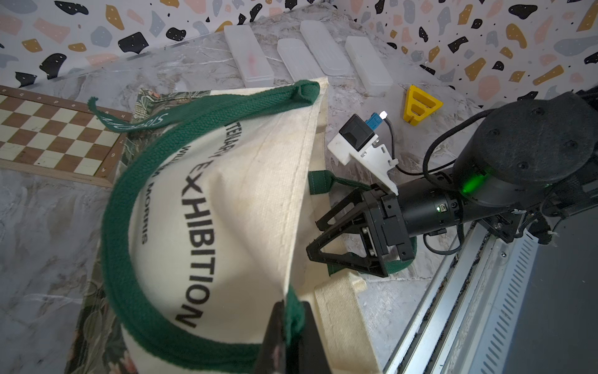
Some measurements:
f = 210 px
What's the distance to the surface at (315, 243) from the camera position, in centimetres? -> 23.2 cm
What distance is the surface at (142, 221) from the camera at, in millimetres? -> 137 mm
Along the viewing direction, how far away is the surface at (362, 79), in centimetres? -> 56.4 cm
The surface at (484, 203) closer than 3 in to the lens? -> no
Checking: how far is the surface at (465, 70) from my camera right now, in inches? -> 24.3 in
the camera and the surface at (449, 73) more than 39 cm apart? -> yes
